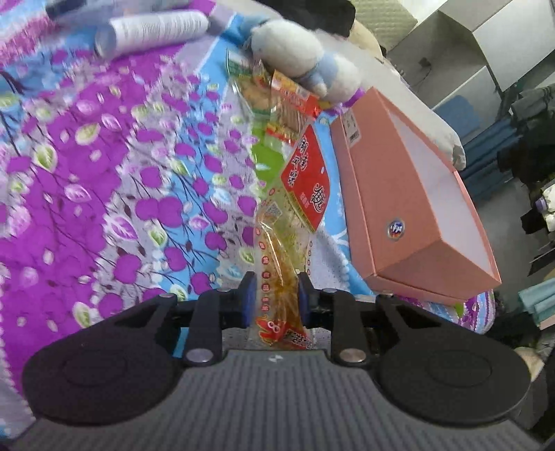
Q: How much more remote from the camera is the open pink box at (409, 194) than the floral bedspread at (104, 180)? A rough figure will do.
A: About 9 centimeters
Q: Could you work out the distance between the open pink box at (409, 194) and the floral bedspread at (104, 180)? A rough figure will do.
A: About 30 centimeters
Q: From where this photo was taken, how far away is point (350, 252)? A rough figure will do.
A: About 32 centimeters
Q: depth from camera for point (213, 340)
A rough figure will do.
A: About 7 centimeters
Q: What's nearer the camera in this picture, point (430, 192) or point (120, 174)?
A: Point (120, 174)
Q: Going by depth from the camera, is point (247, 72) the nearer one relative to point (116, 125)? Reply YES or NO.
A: NO
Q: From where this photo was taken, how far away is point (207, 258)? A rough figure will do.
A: About 20 centimeters
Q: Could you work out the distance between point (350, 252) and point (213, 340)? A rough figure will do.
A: About 27 centimeters
